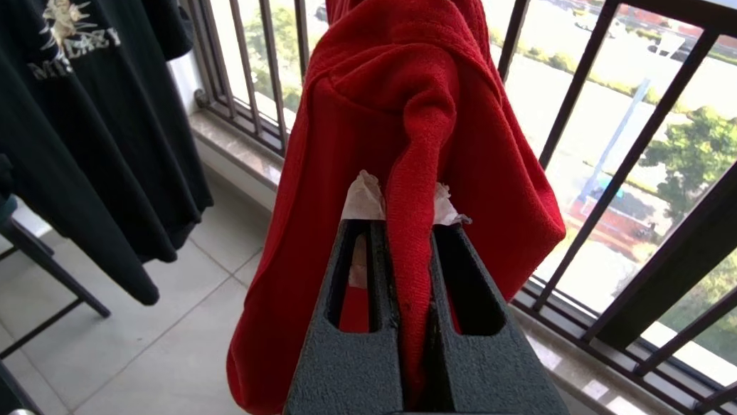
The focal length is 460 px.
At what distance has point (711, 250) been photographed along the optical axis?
71.0cm

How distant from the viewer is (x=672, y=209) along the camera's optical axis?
75.9cm

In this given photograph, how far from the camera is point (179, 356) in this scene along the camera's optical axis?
53.88 inches

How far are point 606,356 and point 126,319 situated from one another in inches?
53.88

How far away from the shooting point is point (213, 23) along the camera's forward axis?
1.521 metres

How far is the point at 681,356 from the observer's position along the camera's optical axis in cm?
88.0

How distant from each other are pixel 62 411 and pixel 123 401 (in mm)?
182

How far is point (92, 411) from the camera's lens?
50.87 inches

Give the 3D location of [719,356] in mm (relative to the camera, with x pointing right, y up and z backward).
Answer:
(607, -259, -821)

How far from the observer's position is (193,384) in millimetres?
1311

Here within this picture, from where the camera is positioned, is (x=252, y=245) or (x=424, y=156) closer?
(x=424, y=156)

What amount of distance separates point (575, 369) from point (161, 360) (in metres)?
1.127

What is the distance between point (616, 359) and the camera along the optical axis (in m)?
0.933

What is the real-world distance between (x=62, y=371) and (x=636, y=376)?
60.49 inches

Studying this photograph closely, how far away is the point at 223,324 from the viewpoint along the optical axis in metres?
1.420

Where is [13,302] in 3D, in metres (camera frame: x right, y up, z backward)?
(-1.175, -0.314, -1.483)

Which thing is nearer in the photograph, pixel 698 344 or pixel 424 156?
pixel 424 156

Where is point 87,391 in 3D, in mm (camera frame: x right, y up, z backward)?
(-829, -541, -1330)

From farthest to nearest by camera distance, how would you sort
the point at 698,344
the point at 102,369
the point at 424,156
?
the point at 102,369
the point at 698,344
the point at 424,156

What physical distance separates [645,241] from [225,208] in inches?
53.90

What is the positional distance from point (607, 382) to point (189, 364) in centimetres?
109.5

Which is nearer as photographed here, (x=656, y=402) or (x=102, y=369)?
(x=656, y=402)

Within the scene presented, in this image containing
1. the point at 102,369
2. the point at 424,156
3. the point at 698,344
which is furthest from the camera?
the point at 102,369
